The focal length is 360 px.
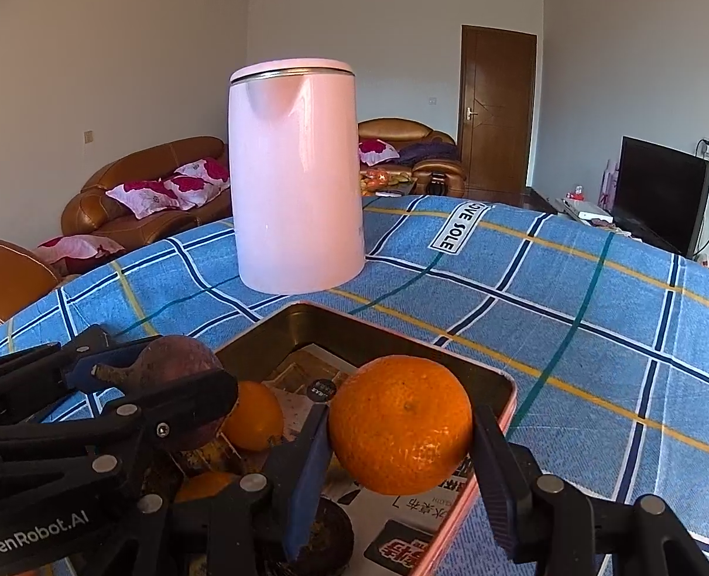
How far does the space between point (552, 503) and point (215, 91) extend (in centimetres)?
432.3

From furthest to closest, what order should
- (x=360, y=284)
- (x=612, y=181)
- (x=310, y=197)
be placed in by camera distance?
1. (x=612, y=181)
2. (x=360, y=284)
3. (x=310, y=197)

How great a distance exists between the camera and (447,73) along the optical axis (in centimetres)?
350.6

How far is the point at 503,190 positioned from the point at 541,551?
4.534 meters

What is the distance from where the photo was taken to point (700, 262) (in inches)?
37.39

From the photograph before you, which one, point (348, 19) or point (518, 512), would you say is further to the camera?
point (348, 19)

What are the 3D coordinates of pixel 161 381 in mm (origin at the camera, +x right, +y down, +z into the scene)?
(-74, 33, 119)

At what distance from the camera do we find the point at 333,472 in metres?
0.166

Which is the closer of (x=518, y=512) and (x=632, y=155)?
(x=518, y=512)

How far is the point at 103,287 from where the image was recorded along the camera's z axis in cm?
32.1

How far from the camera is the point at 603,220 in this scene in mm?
1625

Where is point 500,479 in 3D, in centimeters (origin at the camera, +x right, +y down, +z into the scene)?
(3.4, 4.6, 7.3)

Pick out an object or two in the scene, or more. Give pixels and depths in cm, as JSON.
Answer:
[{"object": "blue checked tablecloth", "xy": [657, 339], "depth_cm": 21.9}]

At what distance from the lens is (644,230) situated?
1323mm

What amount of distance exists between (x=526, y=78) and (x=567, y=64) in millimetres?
907

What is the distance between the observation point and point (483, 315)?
288mm

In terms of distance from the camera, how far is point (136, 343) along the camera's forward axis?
14.7 centimetres

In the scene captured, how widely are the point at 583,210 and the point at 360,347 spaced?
6.889 ft
